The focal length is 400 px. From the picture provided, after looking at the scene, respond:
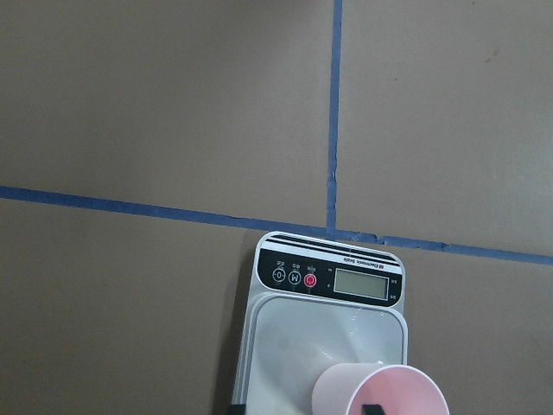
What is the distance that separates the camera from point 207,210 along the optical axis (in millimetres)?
368

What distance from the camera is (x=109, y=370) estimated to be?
32.0cm

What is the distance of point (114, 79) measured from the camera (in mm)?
369

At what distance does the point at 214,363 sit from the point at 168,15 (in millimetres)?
332

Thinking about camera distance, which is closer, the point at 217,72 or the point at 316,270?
the point at 316,270

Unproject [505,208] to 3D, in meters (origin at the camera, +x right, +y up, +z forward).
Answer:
(0.261, 0.001, 0.459)

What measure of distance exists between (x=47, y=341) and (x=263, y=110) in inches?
10.88

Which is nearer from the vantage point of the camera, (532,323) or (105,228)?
(105,228)

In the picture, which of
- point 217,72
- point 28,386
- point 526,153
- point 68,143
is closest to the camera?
point 28,386

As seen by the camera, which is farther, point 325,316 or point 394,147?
point 394,147

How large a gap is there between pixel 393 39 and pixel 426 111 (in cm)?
9.3

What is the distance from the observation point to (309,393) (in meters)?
0.325

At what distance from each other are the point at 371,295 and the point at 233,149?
189 millimetres

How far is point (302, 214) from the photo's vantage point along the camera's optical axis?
0.392 metres

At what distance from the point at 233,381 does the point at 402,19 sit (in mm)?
437

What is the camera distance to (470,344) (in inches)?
16.18

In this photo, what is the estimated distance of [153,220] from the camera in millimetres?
353

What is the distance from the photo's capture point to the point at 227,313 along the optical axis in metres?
0.353

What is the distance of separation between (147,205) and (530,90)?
485 mm

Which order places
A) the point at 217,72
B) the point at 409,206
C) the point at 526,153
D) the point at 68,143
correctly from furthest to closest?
the point at 526,153 > the point at 409,206 > the point at 217,72 > the point at 68,143

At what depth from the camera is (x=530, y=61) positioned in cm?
51.9

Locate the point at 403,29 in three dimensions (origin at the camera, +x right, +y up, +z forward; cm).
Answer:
(15.0, 21.2, 47.3)

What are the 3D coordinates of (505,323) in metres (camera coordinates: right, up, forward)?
(0.244, -0.122, 0.428)
